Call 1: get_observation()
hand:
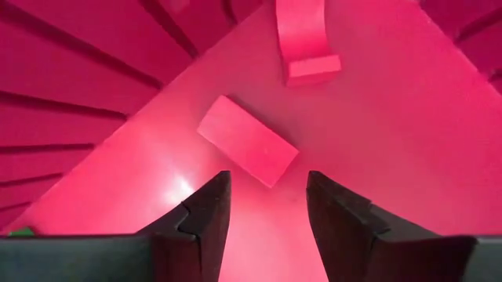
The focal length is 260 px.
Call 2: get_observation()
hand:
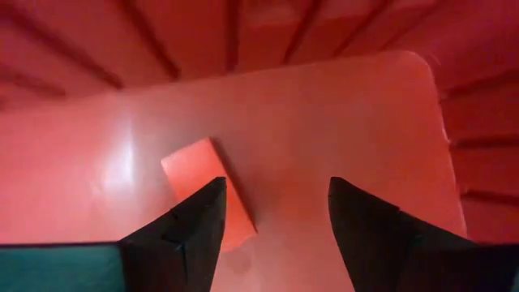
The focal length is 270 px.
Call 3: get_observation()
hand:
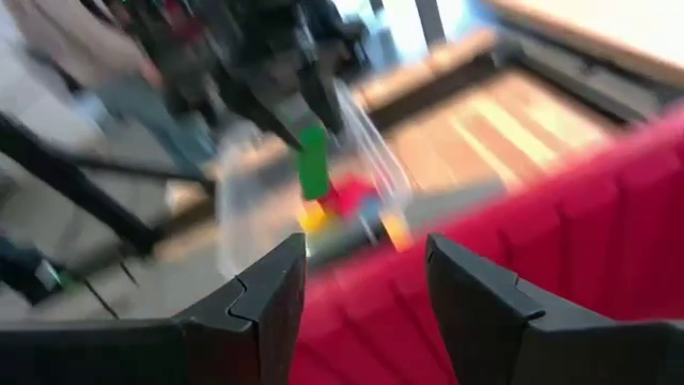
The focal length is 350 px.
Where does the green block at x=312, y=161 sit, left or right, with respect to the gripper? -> Should be left.
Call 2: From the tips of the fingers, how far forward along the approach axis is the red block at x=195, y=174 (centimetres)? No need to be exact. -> The red block at x=195, y=174: 4 cm.
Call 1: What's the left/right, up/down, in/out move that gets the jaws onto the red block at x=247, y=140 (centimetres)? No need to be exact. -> The red block at x=247, y=140 is 1 cm to the left, 0 cm up and 5 cm forward.
